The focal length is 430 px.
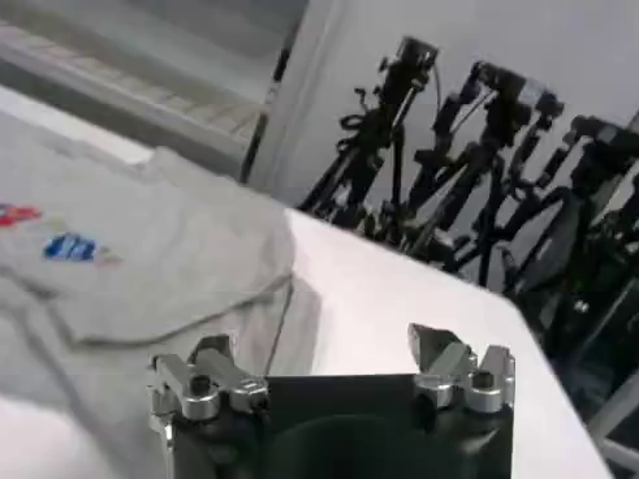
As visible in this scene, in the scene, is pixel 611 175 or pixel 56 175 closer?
pixel 56 175

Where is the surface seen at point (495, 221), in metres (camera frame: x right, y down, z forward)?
(0.477, -0.047, 1.171)

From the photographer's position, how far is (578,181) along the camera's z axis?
1.06 metres

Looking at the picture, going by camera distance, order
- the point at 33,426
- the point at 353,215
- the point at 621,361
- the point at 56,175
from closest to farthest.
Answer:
1. the point at 33,426
2. the point at 56,175
3. the point at 353,215
4. the point at 621,361

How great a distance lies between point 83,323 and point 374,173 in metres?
0.76

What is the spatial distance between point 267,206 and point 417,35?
3.288ft

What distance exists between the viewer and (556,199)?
113.1 centimetres

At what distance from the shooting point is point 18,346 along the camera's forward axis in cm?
25.4

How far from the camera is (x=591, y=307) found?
3.599ft

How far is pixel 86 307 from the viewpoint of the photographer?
0.29m

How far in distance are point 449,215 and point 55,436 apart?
1.03 m

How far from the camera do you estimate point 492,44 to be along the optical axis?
132.1cm

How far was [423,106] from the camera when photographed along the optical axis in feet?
4.47

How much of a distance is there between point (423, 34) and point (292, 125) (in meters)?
0.48

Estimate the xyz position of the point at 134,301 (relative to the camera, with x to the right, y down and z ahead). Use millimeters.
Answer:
(-138, 46, 319)

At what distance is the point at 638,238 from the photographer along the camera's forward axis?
1092 mm

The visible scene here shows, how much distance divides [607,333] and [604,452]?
0.44m

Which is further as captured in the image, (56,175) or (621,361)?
(621,361)

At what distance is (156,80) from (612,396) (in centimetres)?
153.0

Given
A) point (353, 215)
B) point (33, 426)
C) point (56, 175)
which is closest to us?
point (33, 426)

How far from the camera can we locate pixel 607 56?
1324 mm

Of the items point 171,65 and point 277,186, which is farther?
point 277,186

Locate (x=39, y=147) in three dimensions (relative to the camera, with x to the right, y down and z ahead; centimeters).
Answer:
(-30.1, -9.9, 46.0)
